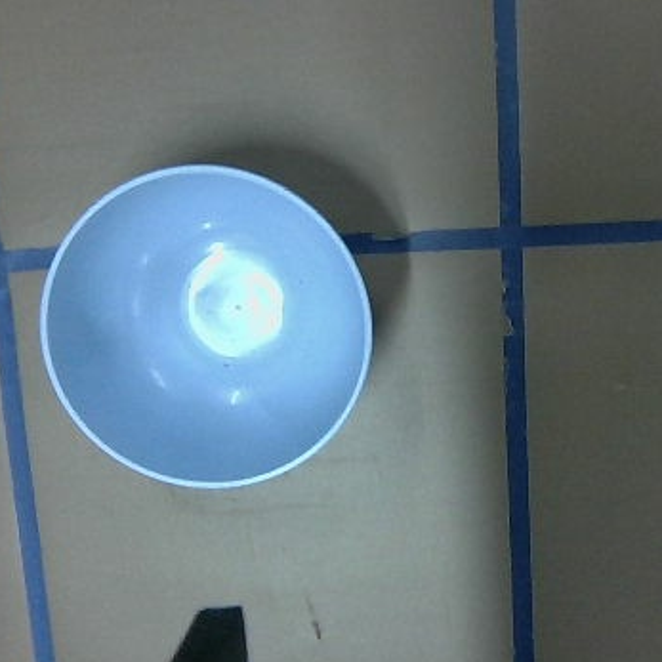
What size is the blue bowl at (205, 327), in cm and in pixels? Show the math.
True size: about 13.6 cm
Opposite edges: (88, 210), (322, 444)
Size in the image = sqrt((322 - 88)^2 + (444 - 210)^2) = 331 px
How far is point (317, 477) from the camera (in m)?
0.43
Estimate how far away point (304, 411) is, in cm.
39.6
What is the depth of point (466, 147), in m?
0.40
